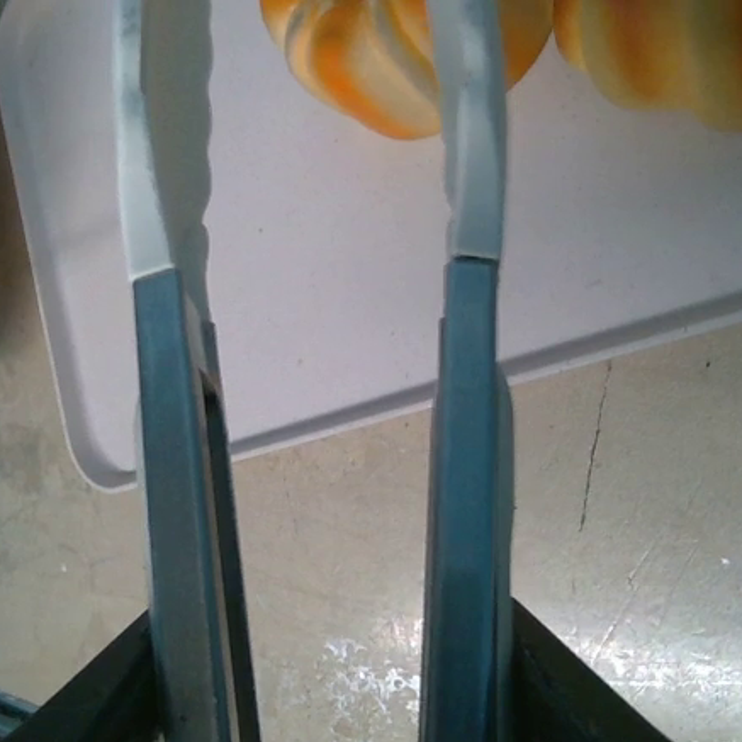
- Forward distance along the approach axis, fingertips to the tray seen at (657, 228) (cm)?
- The forward offset of the tray from the gripper's fingertips along the tool axis is 12 centimetres.
- Lateral shift needed to align the end effector with the tray (cm)?
- I need to move sideways to line up with the tray, and the move is 9 centimetres to the right.
- Find how much the tray is above or below the end effector axis, per the wrist camera. [cm]
- In the gripper's frame, the tray sits relative to its pointing line, up or down, at 3 centimetres up.
